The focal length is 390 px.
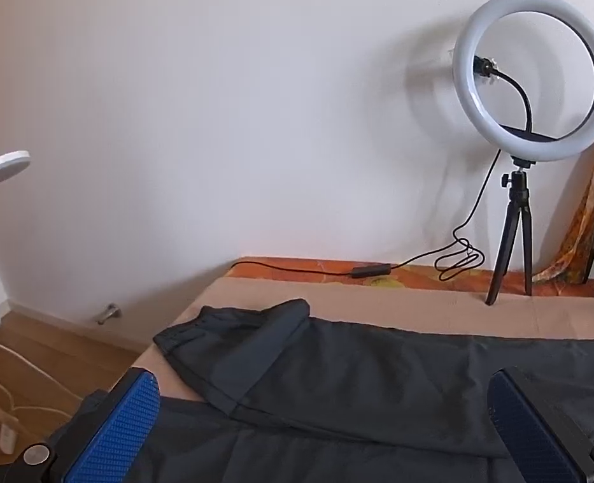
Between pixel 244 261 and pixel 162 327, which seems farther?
pixel 162 327

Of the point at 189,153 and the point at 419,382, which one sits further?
the point at 189,153

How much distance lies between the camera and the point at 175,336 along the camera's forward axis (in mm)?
516

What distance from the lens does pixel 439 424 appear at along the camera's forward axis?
34.0cm

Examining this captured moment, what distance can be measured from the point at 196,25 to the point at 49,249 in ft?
2.711

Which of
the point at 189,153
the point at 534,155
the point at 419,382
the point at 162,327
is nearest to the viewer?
the point at 419,382

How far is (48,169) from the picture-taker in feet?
3.033

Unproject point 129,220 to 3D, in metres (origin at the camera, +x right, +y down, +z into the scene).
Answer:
(-0.405, -0.052, 0.883)

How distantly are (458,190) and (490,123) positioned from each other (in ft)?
0.521

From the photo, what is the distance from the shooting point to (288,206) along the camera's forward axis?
740mm

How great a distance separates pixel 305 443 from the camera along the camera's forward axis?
34.3 cm

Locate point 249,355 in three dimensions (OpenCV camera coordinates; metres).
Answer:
(-0.058, 0.136, 0.451)

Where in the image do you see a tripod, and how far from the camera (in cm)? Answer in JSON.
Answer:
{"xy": [517, 199], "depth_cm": 51.8}

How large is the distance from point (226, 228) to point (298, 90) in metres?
0.317

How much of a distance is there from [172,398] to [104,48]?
0.756 m

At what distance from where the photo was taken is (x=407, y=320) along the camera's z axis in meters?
0.535

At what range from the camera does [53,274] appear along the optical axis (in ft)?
3.569

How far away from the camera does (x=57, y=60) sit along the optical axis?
78.5 centimetres
